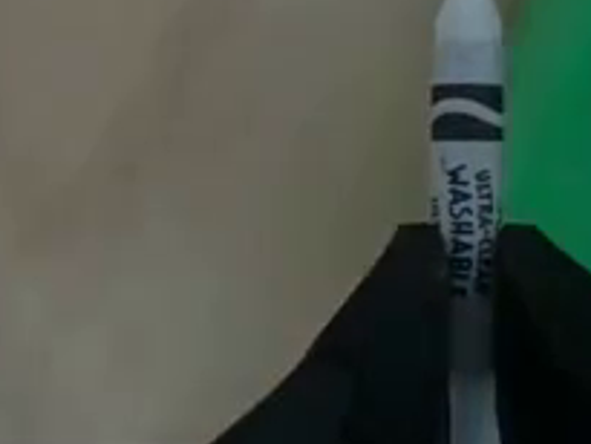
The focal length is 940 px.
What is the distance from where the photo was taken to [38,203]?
7.12 inches

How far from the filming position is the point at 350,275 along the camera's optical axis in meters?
0.194

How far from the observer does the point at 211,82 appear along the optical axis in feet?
0.591

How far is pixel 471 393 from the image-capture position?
9.7 cm

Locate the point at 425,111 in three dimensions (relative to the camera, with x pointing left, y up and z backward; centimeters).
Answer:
(-2.7, 2.3, -18.8)

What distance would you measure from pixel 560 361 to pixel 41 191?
0.128 metres

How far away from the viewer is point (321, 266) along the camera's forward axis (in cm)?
19.2

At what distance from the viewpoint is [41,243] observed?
18.3 centimetres

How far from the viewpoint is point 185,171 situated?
0.603ft

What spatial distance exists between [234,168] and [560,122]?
73 mm

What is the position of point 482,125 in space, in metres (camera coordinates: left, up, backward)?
(-0.019, 0.010, -0.095)

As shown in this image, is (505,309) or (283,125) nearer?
(505,309)

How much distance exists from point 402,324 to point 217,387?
12.1cm

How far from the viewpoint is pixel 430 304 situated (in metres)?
0.083

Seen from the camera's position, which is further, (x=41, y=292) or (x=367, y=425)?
(x=41, y=292)

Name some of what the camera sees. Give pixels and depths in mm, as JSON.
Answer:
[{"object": "silver-white crayon", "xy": [462, 105], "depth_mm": 95}]

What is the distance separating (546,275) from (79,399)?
124mm

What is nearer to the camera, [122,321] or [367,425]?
[367,425]
